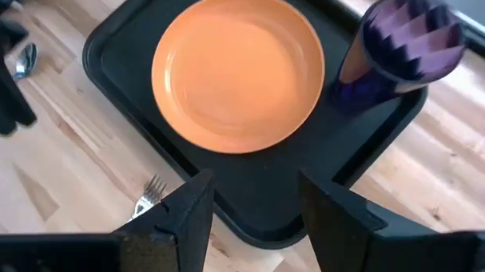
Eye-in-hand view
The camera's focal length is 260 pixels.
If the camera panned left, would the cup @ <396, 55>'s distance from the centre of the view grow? Yes
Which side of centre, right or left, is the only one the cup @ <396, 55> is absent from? Left
